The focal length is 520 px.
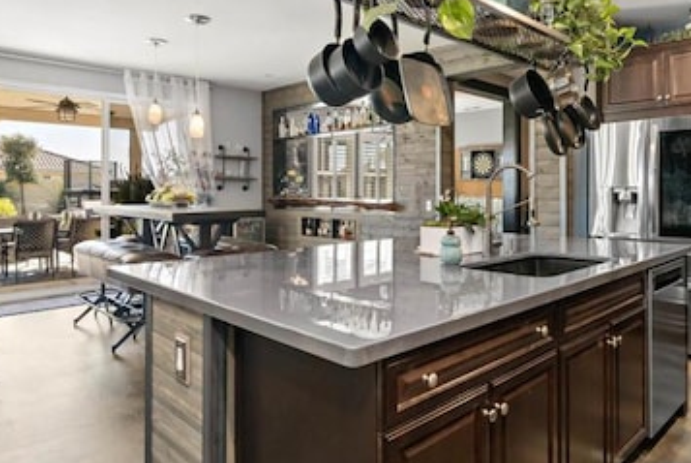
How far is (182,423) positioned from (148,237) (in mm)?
4059

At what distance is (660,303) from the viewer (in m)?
2.41

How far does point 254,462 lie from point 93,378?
7.96 ft

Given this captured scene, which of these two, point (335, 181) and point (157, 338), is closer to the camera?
point (157, 338)

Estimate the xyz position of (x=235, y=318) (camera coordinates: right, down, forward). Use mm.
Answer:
(-271, 208, 1331)

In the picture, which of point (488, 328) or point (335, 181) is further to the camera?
point (335, 181)

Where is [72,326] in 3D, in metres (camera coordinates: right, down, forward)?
(-2.36, 0.80, 4.71)

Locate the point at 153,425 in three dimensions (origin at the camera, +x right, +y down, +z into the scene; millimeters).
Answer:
(-614, 612, 1776)

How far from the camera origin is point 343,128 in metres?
6.42

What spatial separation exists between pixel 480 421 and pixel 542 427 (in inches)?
14.8

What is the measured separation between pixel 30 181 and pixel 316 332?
251 inches

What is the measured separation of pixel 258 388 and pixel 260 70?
17.6 ft

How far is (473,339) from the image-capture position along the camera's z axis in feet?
4.46

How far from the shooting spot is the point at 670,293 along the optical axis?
8.20ft

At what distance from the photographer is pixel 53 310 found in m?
5.25

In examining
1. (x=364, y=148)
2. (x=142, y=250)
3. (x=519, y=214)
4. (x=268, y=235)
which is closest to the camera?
(x=142, y=250)

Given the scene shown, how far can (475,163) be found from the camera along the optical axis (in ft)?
30.1

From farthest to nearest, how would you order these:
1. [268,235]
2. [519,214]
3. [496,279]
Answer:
[268,235], [519,214], [496,279]

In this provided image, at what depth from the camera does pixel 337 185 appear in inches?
261

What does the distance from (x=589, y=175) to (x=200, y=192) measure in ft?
15.2

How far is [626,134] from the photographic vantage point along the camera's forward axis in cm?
385

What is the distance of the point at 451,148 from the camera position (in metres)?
5.43

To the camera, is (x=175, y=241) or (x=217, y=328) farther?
(x=175, y=241)
